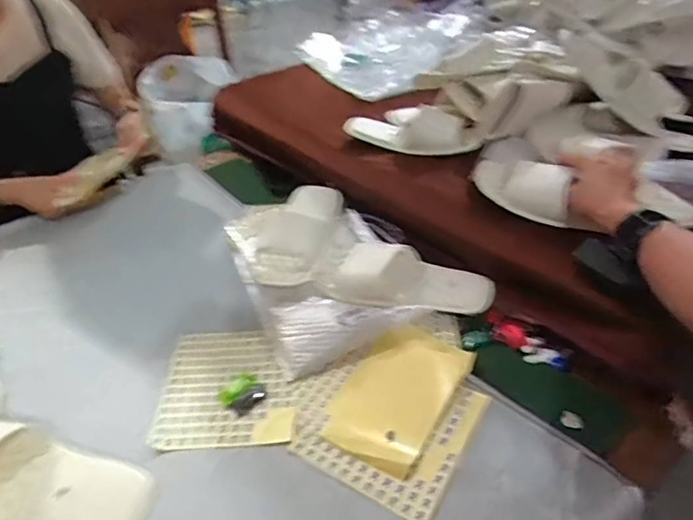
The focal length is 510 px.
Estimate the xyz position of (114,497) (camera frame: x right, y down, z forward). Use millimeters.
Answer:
(-227, 232, 501)

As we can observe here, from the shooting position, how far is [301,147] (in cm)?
92.9

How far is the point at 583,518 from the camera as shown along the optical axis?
0.485 meters

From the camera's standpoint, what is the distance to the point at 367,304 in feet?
2.306

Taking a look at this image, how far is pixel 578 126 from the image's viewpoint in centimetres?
82.0

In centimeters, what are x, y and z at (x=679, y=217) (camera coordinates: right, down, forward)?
(41.9, -5.4, 65.0)

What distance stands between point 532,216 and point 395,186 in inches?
8.86

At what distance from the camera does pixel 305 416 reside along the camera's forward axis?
0.570 m

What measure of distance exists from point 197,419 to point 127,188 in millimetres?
607

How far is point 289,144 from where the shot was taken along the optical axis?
95.4cm

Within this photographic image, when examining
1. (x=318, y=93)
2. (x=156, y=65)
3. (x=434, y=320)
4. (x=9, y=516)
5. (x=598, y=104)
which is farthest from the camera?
(x=156, y=65)

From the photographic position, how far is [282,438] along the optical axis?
55.0 centimetres

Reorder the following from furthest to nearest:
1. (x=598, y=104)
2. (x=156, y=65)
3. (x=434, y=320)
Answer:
1. (x=156, y=65)
2. (x=598, y=104)
3. (x=434, y=320)

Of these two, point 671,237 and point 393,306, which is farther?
point 393,306

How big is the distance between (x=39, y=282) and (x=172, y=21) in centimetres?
98.8

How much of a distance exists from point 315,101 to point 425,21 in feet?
1.839

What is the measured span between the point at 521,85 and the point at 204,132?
2.843 ft

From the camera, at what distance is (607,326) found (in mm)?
556

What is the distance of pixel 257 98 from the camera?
3.599 ft

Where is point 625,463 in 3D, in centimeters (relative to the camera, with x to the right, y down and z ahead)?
(30.7, 22.4, 57.0)

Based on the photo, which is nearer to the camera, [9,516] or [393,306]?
[9,516]

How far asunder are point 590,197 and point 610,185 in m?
0.033

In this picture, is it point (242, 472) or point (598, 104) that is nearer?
point (242, 472)
